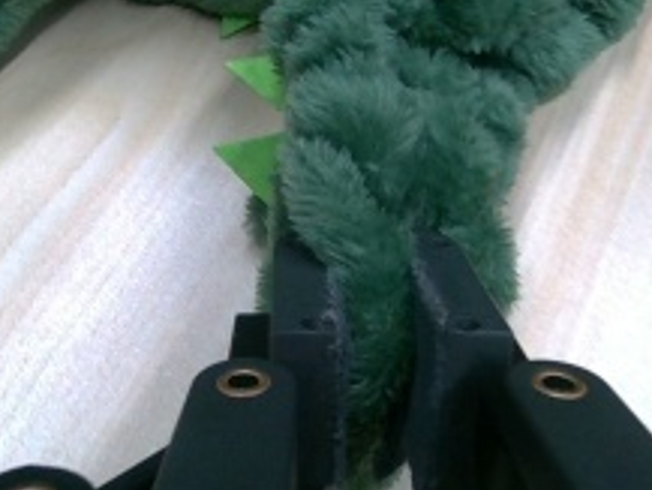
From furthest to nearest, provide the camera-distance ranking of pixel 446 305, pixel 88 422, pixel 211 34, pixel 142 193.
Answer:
pixel 211 34, pixel 142 193, pixel 88 422, pixel 446 305

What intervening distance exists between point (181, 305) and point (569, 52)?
0.09 meters

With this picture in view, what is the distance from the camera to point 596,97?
0.15 meters

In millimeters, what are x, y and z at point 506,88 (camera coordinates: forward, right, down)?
(116, 32, -28)

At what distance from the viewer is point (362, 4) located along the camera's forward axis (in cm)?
9.9

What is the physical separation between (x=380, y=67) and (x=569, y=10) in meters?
0.06

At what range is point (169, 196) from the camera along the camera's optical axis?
0.435 feet

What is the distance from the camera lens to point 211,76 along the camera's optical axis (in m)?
0.15

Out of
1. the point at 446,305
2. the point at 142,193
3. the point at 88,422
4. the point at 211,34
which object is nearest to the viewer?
the point at 446,305

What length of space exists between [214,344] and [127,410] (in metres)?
0.02

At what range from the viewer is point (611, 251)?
137 mm

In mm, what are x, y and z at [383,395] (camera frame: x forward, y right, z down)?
(83, 7, 19)

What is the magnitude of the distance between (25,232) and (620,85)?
0.14m

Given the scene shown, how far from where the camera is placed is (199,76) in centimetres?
14.7

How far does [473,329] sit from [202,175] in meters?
0.08

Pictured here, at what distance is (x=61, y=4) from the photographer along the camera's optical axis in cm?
15.2

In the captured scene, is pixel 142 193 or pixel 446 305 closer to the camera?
pixel 446 305

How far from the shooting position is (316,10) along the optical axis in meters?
0.10

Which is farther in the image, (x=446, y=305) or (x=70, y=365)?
(x=70, y=365)

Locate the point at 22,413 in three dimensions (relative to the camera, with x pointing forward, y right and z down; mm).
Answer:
(111, -53, 29)

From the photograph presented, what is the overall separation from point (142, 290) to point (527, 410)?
0.263ft

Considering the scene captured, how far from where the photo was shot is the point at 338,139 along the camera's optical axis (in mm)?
92

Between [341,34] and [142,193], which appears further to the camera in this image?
[142,193]
